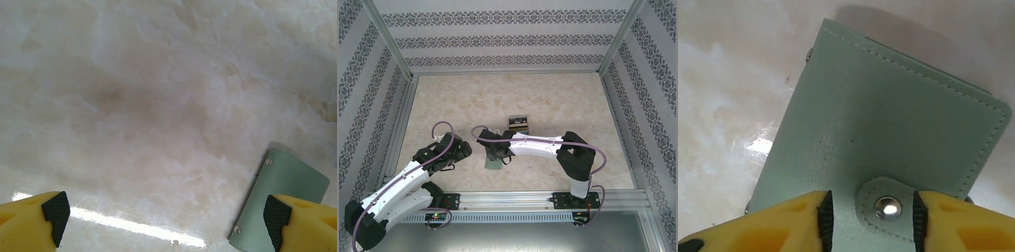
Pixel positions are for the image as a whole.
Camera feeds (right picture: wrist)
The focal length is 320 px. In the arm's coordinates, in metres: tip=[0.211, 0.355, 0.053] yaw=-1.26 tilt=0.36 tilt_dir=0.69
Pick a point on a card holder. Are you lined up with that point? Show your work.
Card holder: pixel (888, 106)
Going straight down, the gripper lands at: (881, 178)
Gap right in the picture ≈ 0.003 m
Gap up in the picture ≈ 0.025 m
Picture right, in the arm's axes = (cos(yaw), sin(yaw)) = (cos(-1.26), sin(-1.26)) = (0.306, -0.952)
Picture up, in the arm's axes = (-sin(yaw), cos(yaw)) = (0.952, 0.306)
Move = gap right × picture right + gap up × picture up = 0.003 × (0.306, -0.952) + 0.025 × (0.952, 0.306) = (0.025, 0.005) m
New position = tip + move = (0.211, 0.355) + (0.025, 0.005) = (0.236, 0.360) m
Length of the move = √(0.025² + 0.005²) = 0.025 m
Lined up (within 0.02 m)? 0.025 ≥ 0.02, so no
